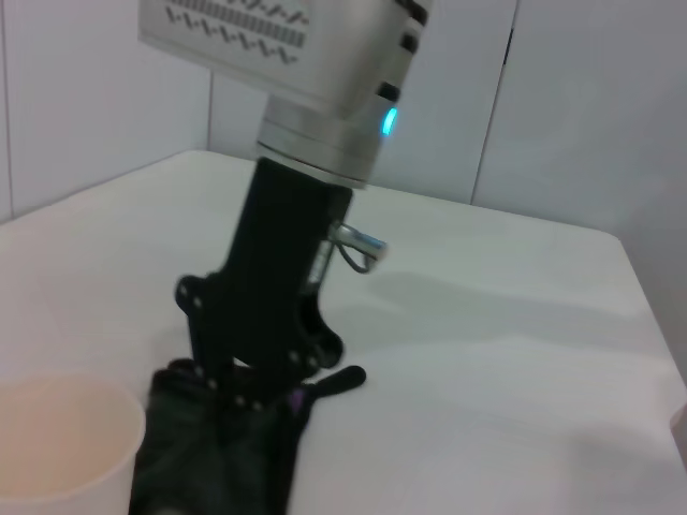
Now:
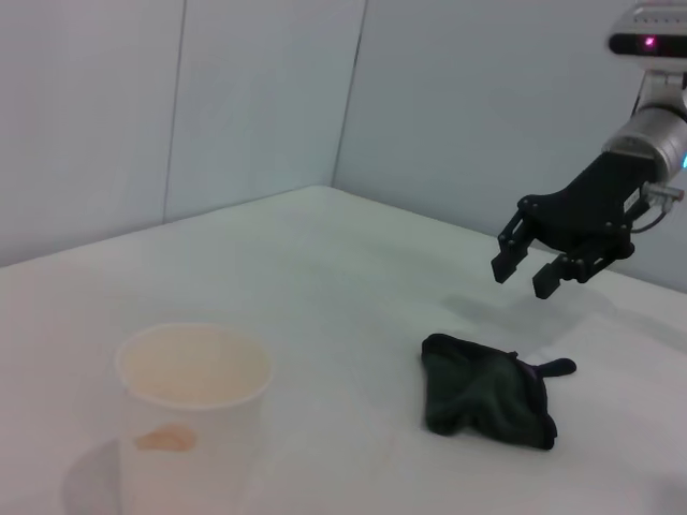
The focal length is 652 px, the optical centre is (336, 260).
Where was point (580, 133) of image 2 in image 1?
[456, 73]
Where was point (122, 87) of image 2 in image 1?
out of view
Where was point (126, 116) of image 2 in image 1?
out of view
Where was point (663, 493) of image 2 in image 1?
[576, 451]
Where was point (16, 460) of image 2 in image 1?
out of view
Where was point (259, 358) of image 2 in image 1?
[125, 407]
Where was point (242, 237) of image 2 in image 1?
[109, 224]
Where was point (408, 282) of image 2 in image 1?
hidden
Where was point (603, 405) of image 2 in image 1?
[507, 361]
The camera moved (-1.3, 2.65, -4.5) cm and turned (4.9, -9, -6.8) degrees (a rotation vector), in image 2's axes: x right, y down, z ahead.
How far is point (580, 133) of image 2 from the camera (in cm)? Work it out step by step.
In image 1: (456, 73)
Lens distortion: small
With the camera's turn undone = (456, 73) rotated by (-4.9, 9, 6.8) degrees = (581, 147)
Disparity in y = 147 - 133 = 14 px
Pixels from centre = 147 - 260 = -113 px
Depth = (focal length * move down - pixels from centre * move ahead) / disparity = (652 * 2.65 - (-113) * (-4.5)) / 14 = (1727.8 - 508.5) / 14 = 1219.3 / 14 = 87.1 cm
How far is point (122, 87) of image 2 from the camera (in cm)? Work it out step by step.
In image 1: out of view, so can't triangulate
Depth by eye: about 60.1 cm
